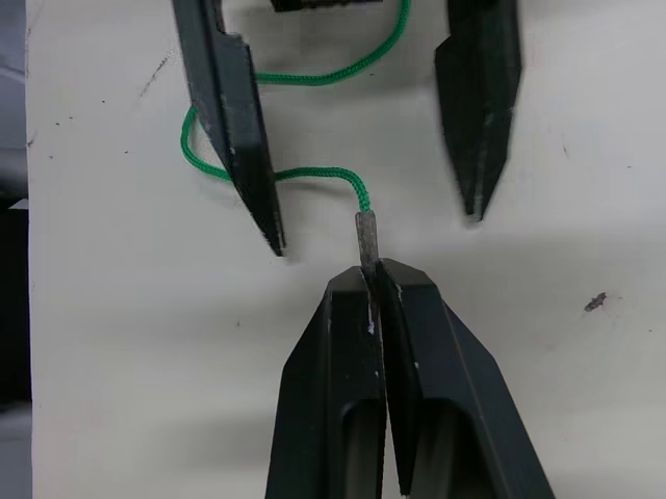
1. I need the actual distance from point x=35, y=419 to point x=205, y=431, not the on-screen one.
About 50 mm
2. For point x=36, y=379 and point x=361, y=343, how much farther from the camera is the first?
About 53 mm
3. Compared with point x=35, y=419, is point x=401, y=313 farther from the camera? Yes or no?
No
4. From this vantage point, how far off is point x=205, y=431?
About 112 mm
5. Q: distance between point x=194, y=282 and point x=401, y=313?
About 72 mm
